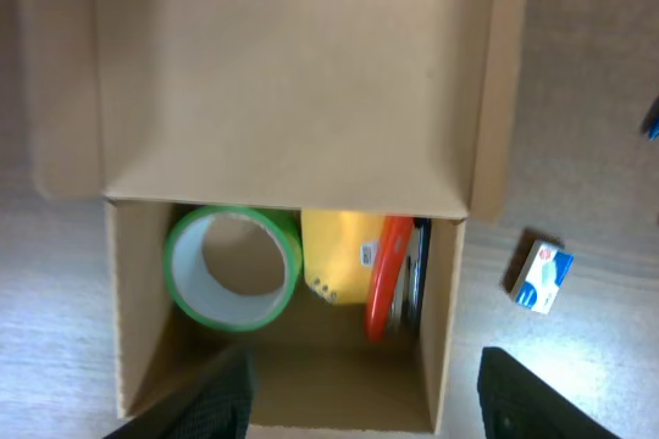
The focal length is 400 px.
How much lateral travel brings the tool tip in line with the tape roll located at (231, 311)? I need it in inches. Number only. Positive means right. -4
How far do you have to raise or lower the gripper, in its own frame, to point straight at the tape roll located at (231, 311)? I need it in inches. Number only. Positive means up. -4
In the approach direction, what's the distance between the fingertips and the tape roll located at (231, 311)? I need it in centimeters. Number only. 16
